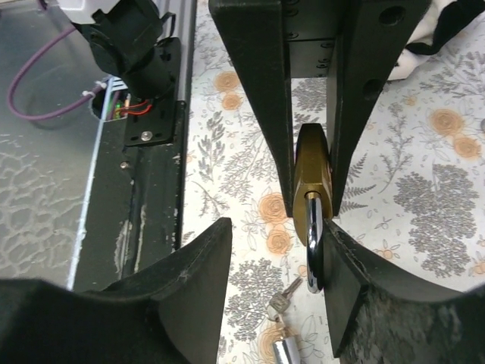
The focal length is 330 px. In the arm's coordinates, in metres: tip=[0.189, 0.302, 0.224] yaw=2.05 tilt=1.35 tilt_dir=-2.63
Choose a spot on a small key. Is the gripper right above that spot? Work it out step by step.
Small key: pixel (283, 300)
Where the gripper would land: (305, 296)
Error right in the picture: about -0.023 m
Error up in the picture: about -0.003 m
Picture right, in the arm's axes = (cos(yaw), sin(yaw)) = (cos(2.05), sin(2.05)) = (-0.461, 0.887)
Picture up, in the arm's axes = (-sin(yaw), cos(yaw)) = (-0.887, -0.461)
Move = error right * picture right + error up * picture up = -0.023 * (-0.461, 0.887) + (-0.003) * (-0.887, -0.461) = (0.013, -0.019) m
Goal = tip + move = (0.189, 0.302) + (0.013, -0.019) = (0.202, 0.283) m
Length of the move = sqrt(0.013^2 + (-0.019)^2) = 0.023 m
Lined up (within 0.02 m)? 0.023 >= 0.02, so no
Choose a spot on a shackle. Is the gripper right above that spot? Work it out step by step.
Shackle: pixel (315, 251)
Where the gripper would land: (305, 296)
Error right in the picture: about 0.018 m
Error up in the picture: about -0.016 m (as if seen from straight overhead; perspective puts the point's pixel above the landing spot)
Picture right, in the arm's axes = (cos(yaw), sin(yaw)) = (cos(2.05), sin(2.05)) = (-0.461, 0.887)
Picture up, in the arm's axes = (-sin(yaw), cos(yaw)) = (-0.887, -0.461)
Move = error right * picture right + error up * picture up = 0.018 * (-0.461, 0.887) + (-0.016) * (-0.887, -0.461) = (0.006, 0.023) m
Goal = tip + move = (0.189, 0.302) + (0.006, 0.023) = (0.195, 0.325) m
Length of the move = sqrt(0.006^2 + 0.023^2) = 0.024 m
Lined up (within 0.02 m)? 0.024 >= 0.02, so no
